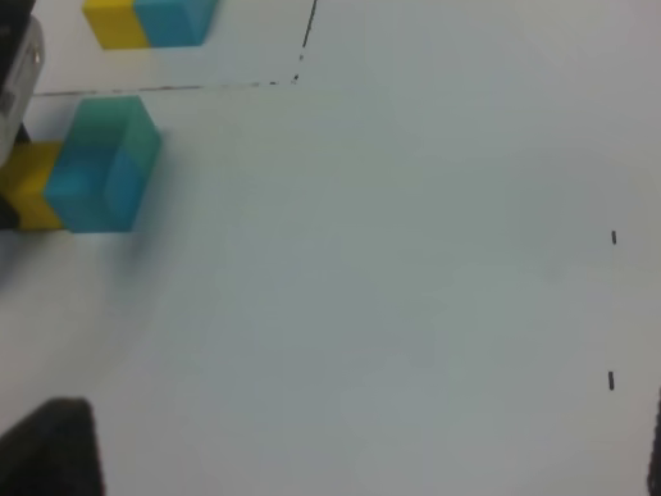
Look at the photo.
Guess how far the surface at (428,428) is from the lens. 0.385 meters
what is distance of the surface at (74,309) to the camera 0.464 meters
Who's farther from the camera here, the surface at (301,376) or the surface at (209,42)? the surface at (209,42)
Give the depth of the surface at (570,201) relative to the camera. 0.451 meters
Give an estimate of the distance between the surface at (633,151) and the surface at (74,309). 0.344 meters
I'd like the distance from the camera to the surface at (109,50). 0.606 meters
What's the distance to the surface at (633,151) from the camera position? 0.465 meters
